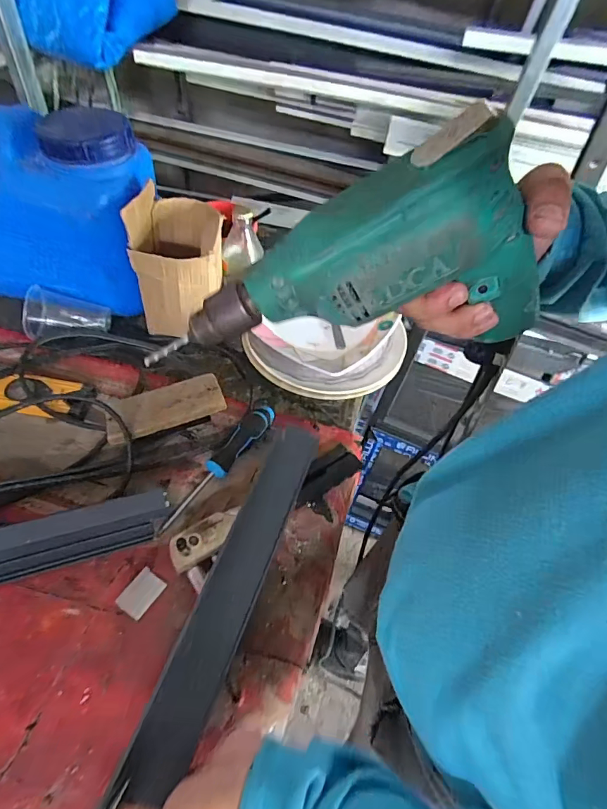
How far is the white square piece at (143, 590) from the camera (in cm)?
43.7
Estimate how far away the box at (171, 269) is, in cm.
60.8
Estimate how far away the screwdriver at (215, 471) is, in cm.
52.0
